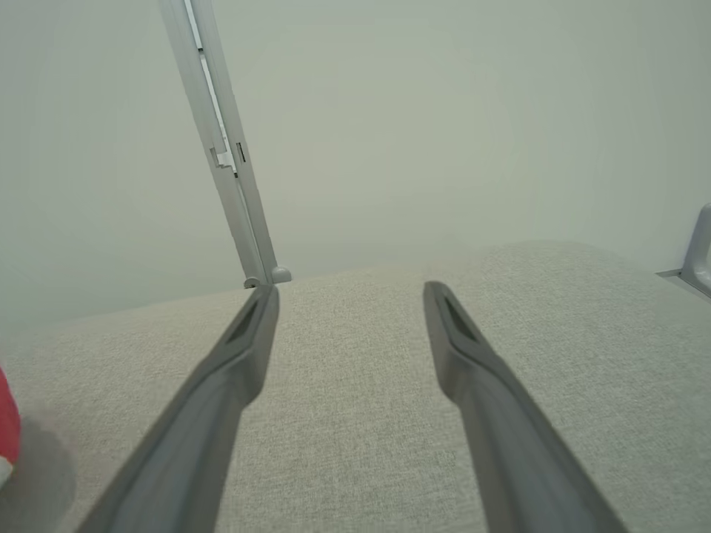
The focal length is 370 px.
(1) camera to the spot at pixel (227, 151) distance pls
In cm, please. No need to be exact.
Solution: 65 cm from the camera.
(2) Report the depth value at the spot at pixel (606, 152). In cm, please. No need to be exact.
Solution: About 72 cm from the camera.
(3) Tell me the distance from the camera to the spot at pixel (392, 54). In cm, please. No need to be exact.
Solution: 61 cm from the camera.
(4) Which one is closer to the lens, the spot at pixel (352, 73) or the spot at pixel (225, 389), in this image?
Solution: Pretty sure it's the spot at pixel (225, 389).
(5) Where along the depth axis is the spot at pixel (410, 149), counting from the camera, in cm? No need to be exact.
Solution: Somewhere near 68 cm.
(6) Estimate how far the spot at pixel (392, 54) lies from the spot at pixel (225, 389) in the physical scene. In cm, please. No need to be exact.
Solution: Around 66 cm, point to point.
